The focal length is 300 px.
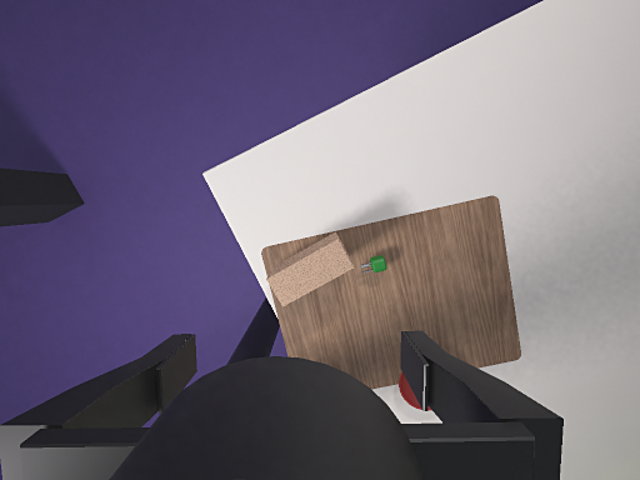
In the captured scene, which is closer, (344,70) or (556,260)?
(556,260)

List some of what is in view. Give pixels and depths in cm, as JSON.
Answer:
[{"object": "plug", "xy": [375, 264], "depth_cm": 49.7}, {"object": "box", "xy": [309, 269], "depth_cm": 43.9}]

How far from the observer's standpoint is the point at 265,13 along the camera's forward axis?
4.131 feet

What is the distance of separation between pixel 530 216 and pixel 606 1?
0.345 meters

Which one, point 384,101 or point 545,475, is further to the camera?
point 384,101

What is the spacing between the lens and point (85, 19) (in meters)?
1.273

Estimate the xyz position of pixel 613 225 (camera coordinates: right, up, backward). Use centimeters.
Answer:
(50.4, 2.5, -51.4)

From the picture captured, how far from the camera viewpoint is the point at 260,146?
50.4cm

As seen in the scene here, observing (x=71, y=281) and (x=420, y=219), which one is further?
(x=71, y=281)

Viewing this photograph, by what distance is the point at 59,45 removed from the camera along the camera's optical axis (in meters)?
1.289

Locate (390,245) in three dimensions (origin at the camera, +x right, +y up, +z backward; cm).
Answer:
(12.4, -1.0, -52.3)

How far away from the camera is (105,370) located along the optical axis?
150.1cm

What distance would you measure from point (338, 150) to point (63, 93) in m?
1.501

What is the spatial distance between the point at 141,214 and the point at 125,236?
0.136m

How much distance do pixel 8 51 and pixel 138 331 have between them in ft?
4.452

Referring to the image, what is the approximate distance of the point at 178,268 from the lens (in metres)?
1.421

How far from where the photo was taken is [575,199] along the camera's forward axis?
50.9cm

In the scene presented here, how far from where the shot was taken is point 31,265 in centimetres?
143.0
